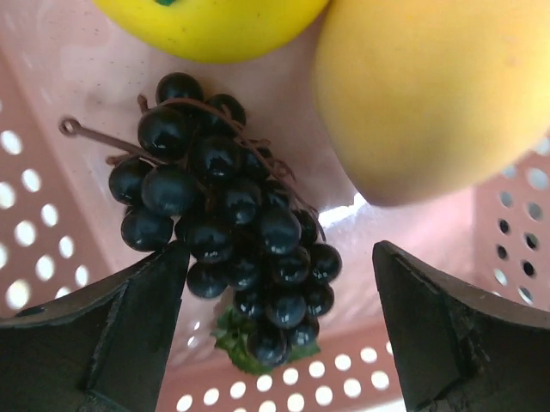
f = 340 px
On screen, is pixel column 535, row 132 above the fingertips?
yes
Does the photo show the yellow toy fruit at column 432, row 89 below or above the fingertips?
above
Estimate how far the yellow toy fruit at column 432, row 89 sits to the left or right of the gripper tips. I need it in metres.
0.037 to the right
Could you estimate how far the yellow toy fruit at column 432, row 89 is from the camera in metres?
0.083
